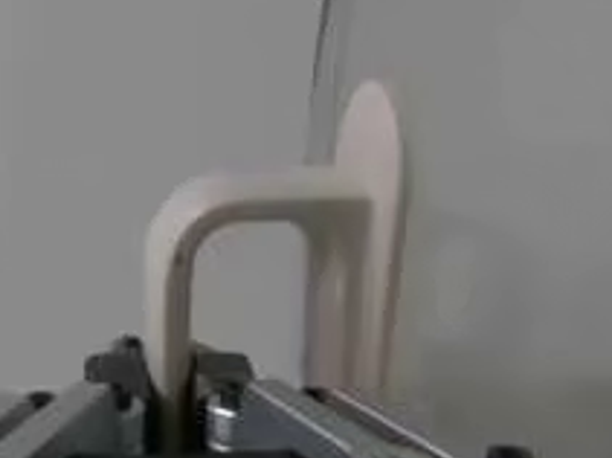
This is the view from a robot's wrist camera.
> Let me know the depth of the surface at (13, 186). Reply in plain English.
I'd estimate 62.7 cm.
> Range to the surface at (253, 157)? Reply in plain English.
Approximately 63.2 cm.
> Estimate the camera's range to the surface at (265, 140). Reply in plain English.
62.8 cm.
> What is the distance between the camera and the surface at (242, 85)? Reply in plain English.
61.3 cm.
